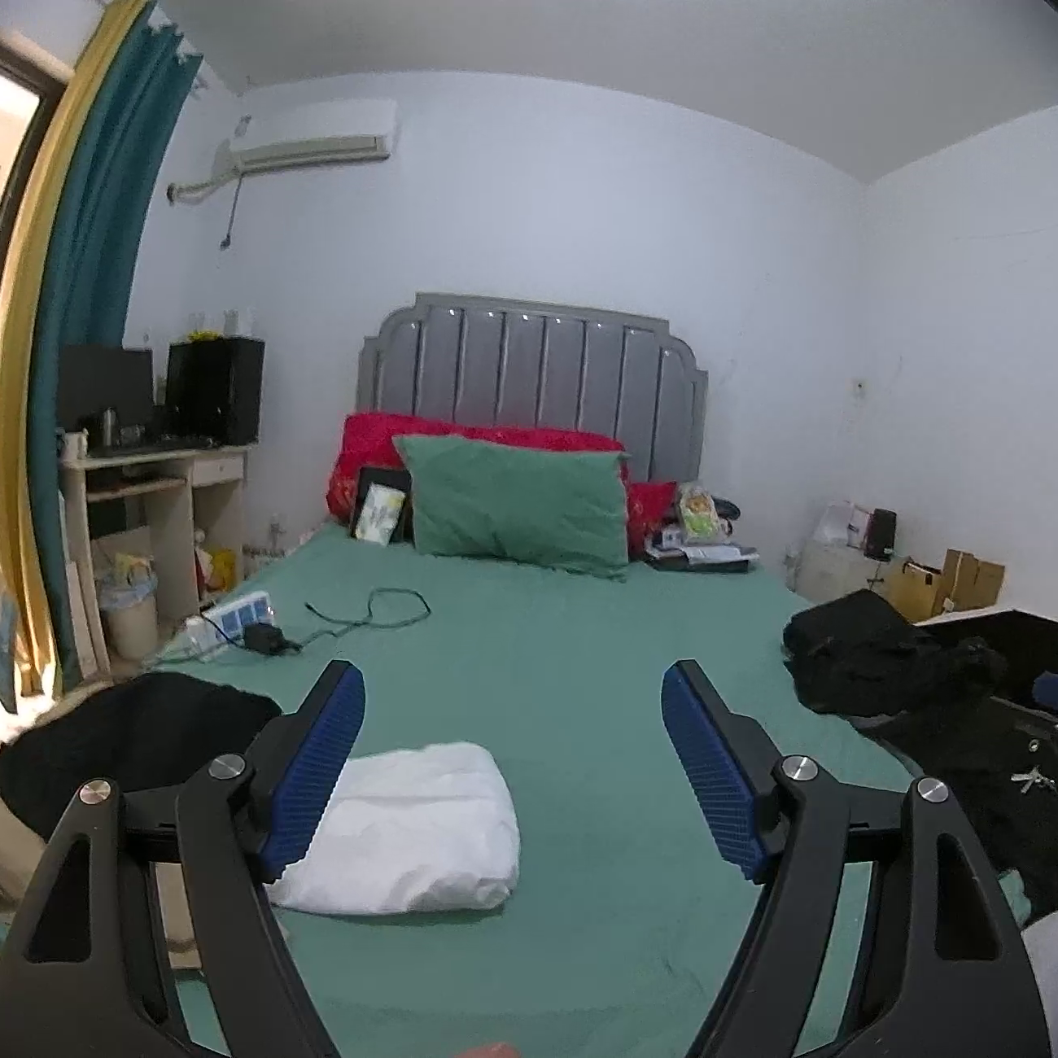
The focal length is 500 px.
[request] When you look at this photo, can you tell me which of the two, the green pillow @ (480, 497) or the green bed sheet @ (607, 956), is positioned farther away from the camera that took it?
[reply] The green pillow
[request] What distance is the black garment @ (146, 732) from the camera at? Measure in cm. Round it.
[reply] Approximately 37 centimetres
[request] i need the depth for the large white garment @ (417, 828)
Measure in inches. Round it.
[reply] Approximately 15 inches
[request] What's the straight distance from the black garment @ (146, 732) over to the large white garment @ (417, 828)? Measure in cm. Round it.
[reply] Approximately 29 centimetres
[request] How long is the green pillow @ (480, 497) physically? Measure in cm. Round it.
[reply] Approximately 61 centimetres
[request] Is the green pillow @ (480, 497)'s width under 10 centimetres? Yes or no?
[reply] No
